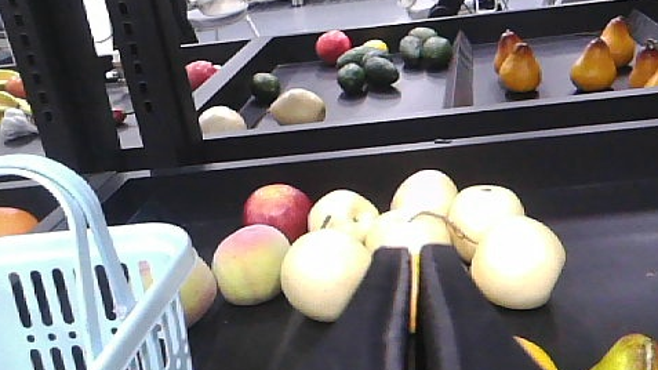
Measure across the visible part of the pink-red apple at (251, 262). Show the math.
Real size ~ 7.7 cm
Edges: (251, 225), (251, 304)
Apparent size = 304 - 225 = 79 px
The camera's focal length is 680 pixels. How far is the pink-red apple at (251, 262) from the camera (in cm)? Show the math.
Depth = focal length * real size / apparent size = 680 * 7.7 / 79 = 66.3 cm
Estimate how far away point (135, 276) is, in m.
0.51
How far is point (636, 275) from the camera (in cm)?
64.1
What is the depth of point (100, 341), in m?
0.38
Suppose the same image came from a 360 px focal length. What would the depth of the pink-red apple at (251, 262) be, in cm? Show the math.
Depth = focal length * real size / apparent size = 360 * 7.7 / 79 = 35.1 cm
